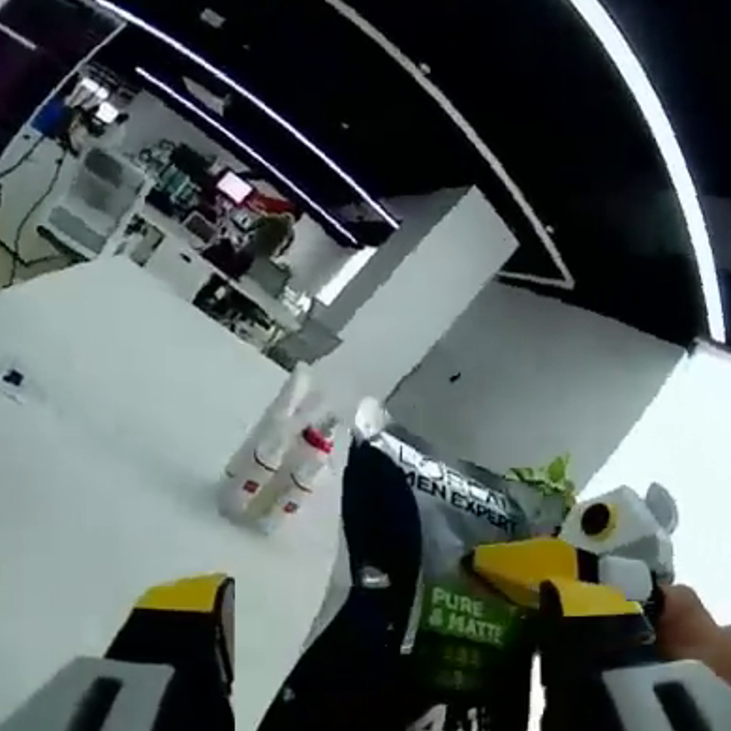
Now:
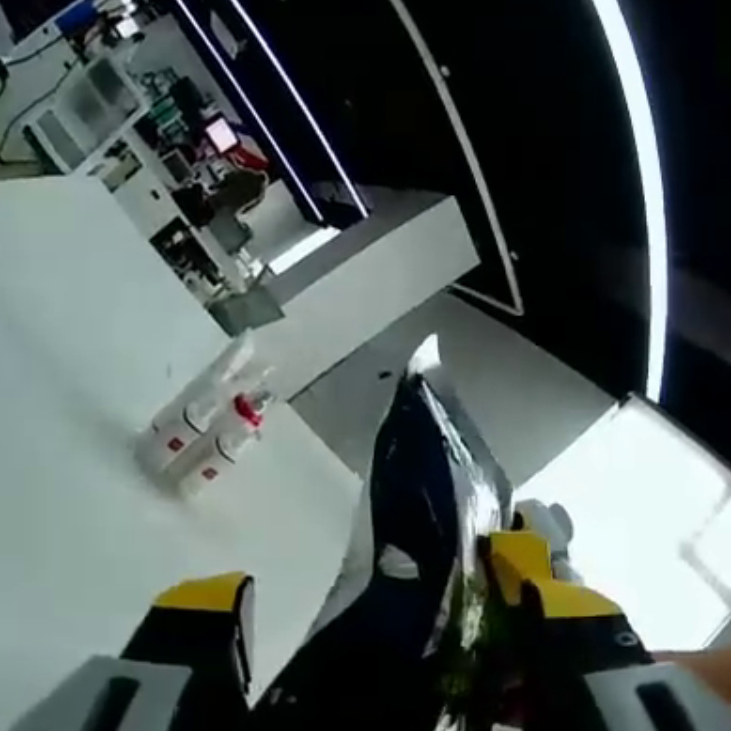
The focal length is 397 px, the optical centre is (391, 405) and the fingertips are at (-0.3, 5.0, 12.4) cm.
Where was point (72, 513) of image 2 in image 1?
[155, 568]
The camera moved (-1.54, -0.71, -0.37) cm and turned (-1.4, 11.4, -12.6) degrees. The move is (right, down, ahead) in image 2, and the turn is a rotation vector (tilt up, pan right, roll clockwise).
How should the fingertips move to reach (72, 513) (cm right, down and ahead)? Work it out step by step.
Match in image 1: (155, 568)
Lens distortion: too large to triangulate
Depth ≈ 22.4 cm
Right of the camera ≈ -24.7 cm
Down from the camera ≈ 8.4 cm
From the fingertips = (right, down, depth) − fingertips = (-24.7, 8.4, 22.4) − (-0.3, 5.0, 12.4) = (-24.4, 3.4, 10.0) cm
If I closed now, would that point be between the fingertips? no
